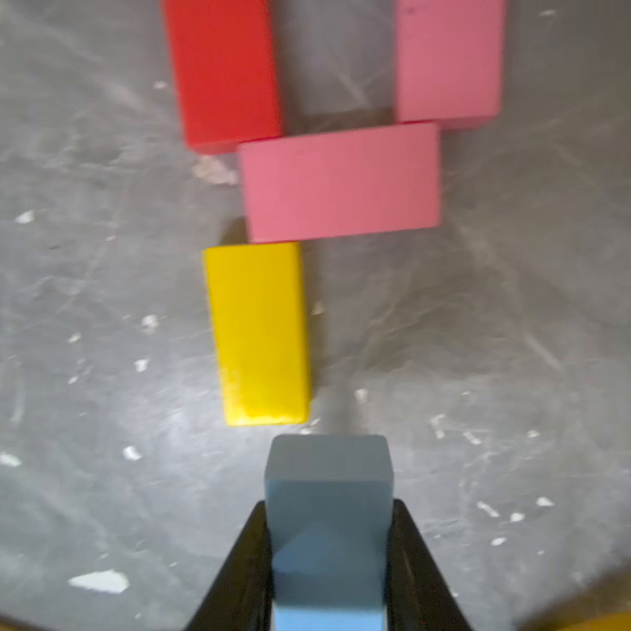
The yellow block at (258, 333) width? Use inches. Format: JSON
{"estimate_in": 1.3}
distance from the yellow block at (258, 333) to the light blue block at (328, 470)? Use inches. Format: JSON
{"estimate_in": 2.2}
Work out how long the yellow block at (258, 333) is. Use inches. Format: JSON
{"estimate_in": 2.4}
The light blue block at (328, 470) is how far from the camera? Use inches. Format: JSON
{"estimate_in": 3.1}
